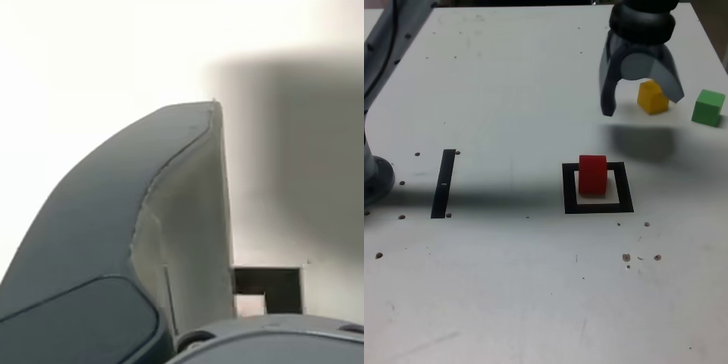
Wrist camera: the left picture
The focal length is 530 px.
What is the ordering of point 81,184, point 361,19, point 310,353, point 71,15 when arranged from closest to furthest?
point 310,353
point 81,184
point 361,19
point 71,15

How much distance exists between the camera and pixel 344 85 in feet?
0.58

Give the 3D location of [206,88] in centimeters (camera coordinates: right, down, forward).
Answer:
(0.9, -3.4, 18.8)

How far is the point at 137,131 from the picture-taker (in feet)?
0.35

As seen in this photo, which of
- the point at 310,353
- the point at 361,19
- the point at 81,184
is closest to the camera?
the point at 310,353

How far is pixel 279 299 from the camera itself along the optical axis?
243mm

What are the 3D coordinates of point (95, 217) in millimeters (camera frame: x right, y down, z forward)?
(-14, 6, 87)

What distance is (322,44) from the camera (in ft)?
0.55

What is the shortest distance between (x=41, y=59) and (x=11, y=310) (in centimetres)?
14.0

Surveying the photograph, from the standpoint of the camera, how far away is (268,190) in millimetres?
208

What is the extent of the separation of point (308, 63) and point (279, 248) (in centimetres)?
8.5

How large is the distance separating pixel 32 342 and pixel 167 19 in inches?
5.17

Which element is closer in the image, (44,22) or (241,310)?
(44,22)

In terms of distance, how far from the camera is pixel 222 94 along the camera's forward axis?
0.19 metres

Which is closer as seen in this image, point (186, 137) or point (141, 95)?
point (186, 137)

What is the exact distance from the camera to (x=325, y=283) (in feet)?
0.76

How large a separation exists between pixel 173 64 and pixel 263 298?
0.392ft

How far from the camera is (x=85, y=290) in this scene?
0.246 feet

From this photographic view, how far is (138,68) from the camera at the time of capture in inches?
7.47

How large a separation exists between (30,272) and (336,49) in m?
0.13

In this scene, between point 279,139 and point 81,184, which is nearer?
point 81,184

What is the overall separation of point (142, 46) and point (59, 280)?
0.12m

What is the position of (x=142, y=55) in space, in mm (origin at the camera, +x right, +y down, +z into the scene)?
(-14, -45, 186)
